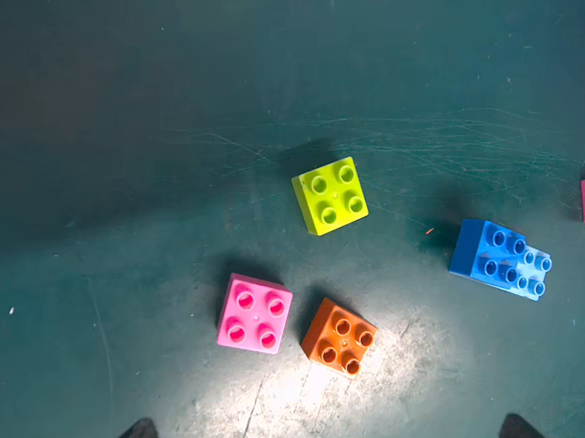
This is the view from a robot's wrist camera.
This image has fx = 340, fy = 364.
In the gripper's frame, the lego sits relative to its pointing line, up or down, at 0.015 m up.
Along the gripper's pointing direction, the lego lies ahead of the fingertips by 0.102 m.
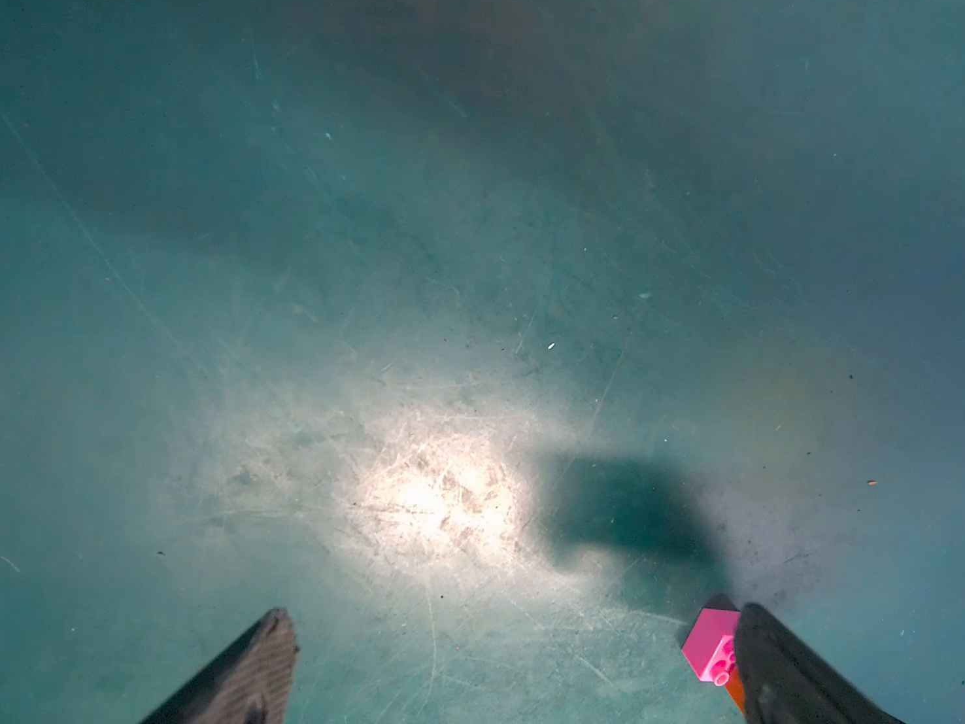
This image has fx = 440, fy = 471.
In the gripper's frame, the pink brick at (710,646) sits relative to its pointing line, up or down, at 0.176 m down.
Along the gripper's pointing direction, the pink brick at (710,646) lies ahead of the fingertips by 0.092 m.
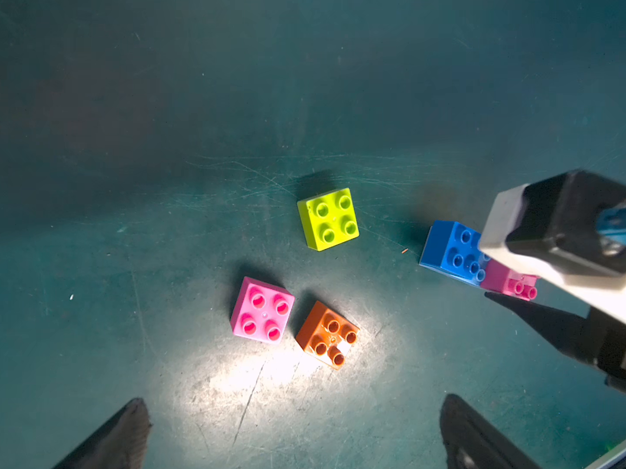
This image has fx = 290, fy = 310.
In the gripper's frame, the lime green brick at (328,218) sits relative to its pointing line, up or down, at 0.006 m up.
Along the gripper's pointing direction, the pink brick at (263,310) lies ahead of the fingertips by 0.076 m.
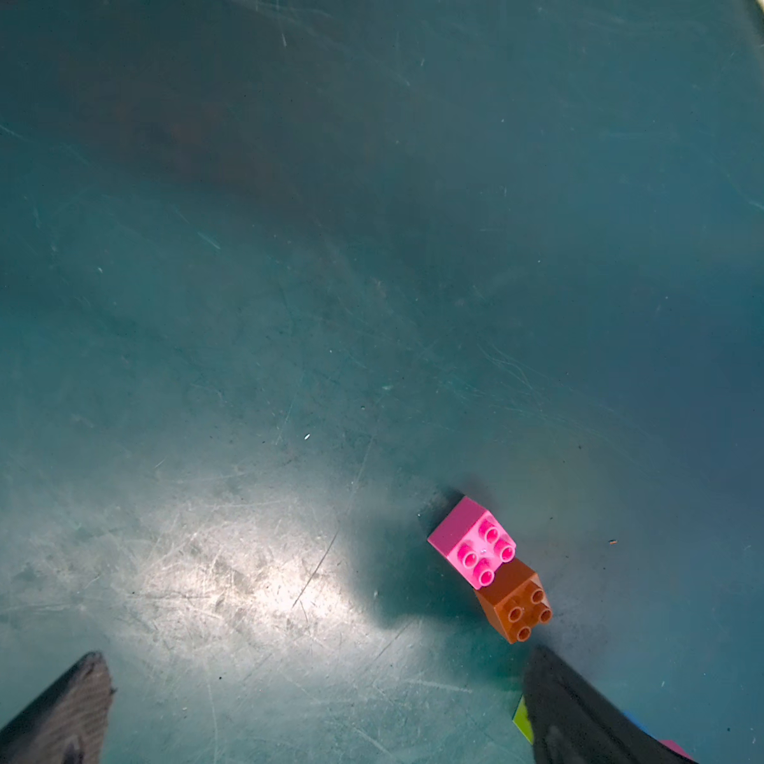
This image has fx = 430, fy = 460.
Along the gripper's pointing direction, the pink studded plastic brick at (472,541) lies ahead of the fingertips by 0.103 m.
